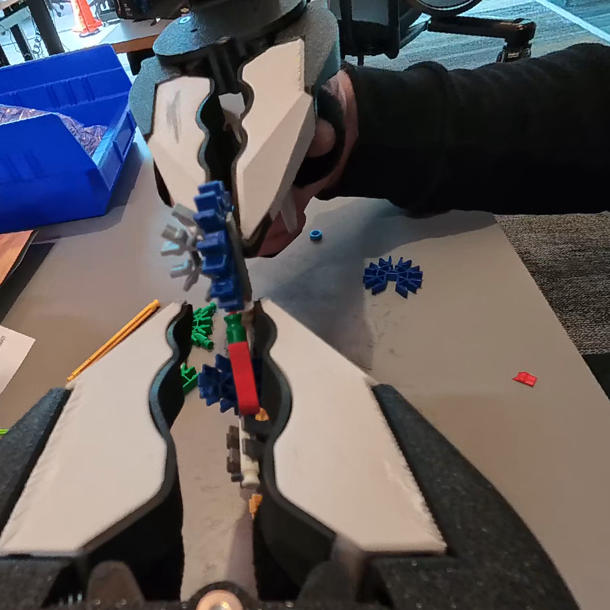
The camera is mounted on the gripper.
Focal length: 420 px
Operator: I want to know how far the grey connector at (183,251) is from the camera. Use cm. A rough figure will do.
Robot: 12
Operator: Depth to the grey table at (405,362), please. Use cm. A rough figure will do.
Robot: 26
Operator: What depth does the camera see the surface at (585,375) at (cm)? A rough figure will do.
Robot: 25
